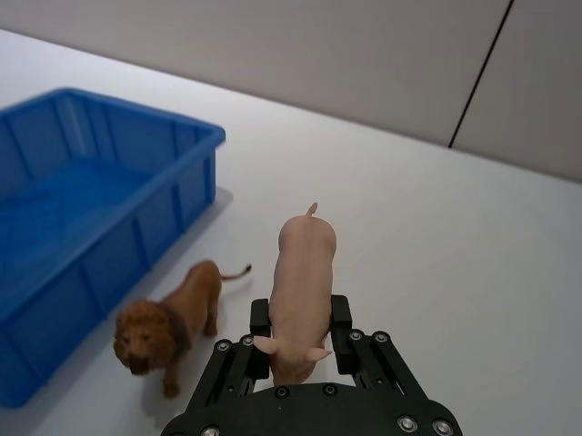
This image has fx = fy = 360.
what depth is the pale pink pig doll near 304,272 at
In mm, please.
164

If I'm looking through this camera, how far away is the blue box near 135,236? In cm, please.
24.1

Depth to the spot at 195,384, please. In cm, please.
21.3

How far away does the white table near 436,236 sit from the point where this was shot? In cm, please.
34.2

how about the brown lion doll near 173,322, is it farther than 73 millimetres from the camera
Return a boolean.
True

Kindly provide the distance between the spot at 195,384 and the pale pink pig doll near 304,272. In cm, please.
10.9

